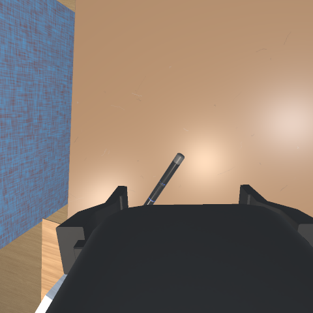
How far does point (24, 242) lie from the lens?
5.191ft

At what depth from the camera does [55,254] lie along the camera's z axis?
293mm

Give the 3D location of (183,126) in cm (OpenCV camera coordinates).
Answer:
(2.8, -3.1, 20.3)

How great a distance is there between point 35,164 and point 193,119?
2.017ft

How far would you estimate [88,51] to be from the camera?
21.1 centimetres

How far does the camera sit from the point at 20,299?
176.6cm

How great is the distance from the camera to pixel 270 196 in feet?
0.641

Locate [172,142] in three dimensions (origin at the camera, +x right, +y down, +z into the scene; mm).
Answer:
(18, -15, 210)

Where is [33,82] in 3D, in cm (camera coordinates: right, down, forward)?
(-33.3, -20.1, 58.1)

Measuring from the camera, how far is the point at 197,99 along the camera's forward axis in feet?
0.632

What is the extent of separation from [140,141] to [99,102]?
0.196ft

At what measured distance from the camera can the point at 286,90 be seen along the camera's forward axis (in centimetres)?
17.0

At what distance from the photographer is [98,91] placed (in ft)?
0.717

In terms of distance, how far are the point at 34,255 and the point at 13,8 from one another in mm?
1644

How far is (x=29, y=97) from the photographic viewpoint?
0.580 meters

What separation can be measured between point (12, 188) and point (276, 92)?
67.6cm

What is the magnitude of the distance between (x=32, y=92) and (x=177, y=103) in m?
0.542
